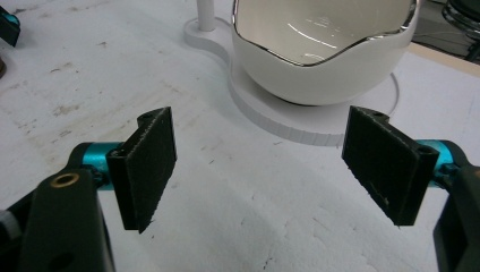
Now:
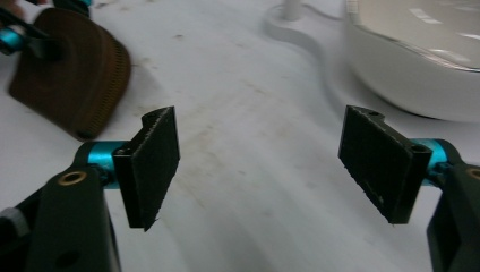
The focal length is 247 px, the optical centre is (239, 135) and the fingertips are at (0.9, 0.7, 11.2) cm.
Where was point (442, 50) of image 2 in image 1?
[309, 54]
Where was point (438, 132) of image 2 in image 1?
[311, 115]
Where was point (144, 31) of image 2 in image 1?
[67, 37]
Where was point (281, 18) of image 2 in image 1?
[197, 29]
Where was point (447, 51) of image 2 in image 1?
[312, 54]
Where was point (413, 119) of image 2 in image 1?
[294, 107]
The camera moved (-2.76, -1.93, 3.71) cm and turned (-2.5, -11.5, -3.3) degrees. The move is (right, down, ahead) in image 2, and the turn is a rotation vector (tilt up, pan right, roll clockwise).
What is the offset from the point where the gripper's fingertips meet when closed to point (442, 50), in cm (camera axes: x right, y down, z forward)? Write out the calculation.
Match in image 1: (309, 54)
Lens distortion: small
Corrected for the turn = (309, 54) rotated by (2.5, 11.5, 3.3) degrees = (374, 40)
Disparity in x = 374 − 442 = -68 px
Pixels from centre = 374 − 239 = 135 px
Depth = (focal length × move right − pixels from centre × move ahead) / disparity = (247 × (-2.76) − 135 × 3.71) / (-68) = (-681.72 − 500.85) / (-68) = -1182.57 / (-68) = 17.4 cm
Right of the camera = (x − centre x) × depth / focal length = (442 − 239) × 17.4 / 247 = 14.3 cm
Down from the camera = (y − centre y) × depth / focal length = (50 − 135) × 17.4 / 247 = -6.0 cm
Offset = (right, down, depth) − fingertips = (14.3, -6.0, 17.4) − (0.9, 0.7, 11.2) = (13.4, -6.7, 6.2) cm
Is that point where the fingertips would close? no
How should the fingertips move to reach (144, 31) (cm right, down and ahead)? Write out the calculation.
Match in image 1: (67, 37)
Lens distortion: small
Corrected for the turn = (67, 37) rotated by (2.5, 11.5, 3.3) degrees = (135, 28)
Disparity in x = 135 − 144 = -9 px, too small to triangulate
Estimated depth ≈ 29.6 cm
Right of the camera ≈ -11.5 cm
Down from the camera ≈ -12.6 cm
Offset = (right, down, depth) − fingertips = (-11.5, -12.6, 29.6) − (0.9, 0.7, 11.2) = (-12.4, -13.3, 18.4) cm
Is that point where the fingertips would close? no
